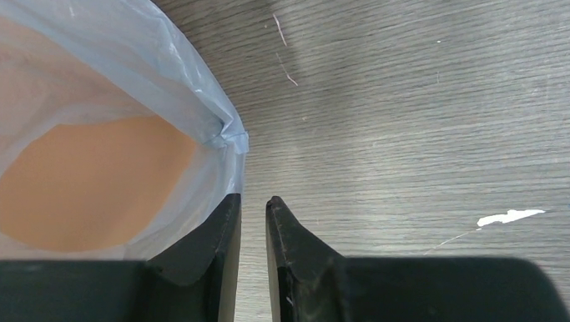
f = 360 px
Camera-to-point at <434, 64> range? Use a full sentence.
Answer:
From where the picture was taken, the point at <434, 64> is about 0.171 meters away.
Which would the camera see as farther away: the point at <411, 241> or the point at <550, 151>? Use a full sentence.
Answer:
Looking at the point at <411, 241> and the point at <550, 151>, the one further back is the point at <411, 241>.
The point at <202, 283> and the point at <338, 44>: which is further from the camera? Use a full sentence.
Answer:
Comparing how far the point at <202, 283> and the point at <338, 44> are from the camera, the farther is the point at <338, 44>.
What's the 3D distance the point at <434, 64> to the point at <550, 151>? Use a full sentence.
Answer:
From the point at <434, 64> to the point at <550, 151> it is 0.066 meters.
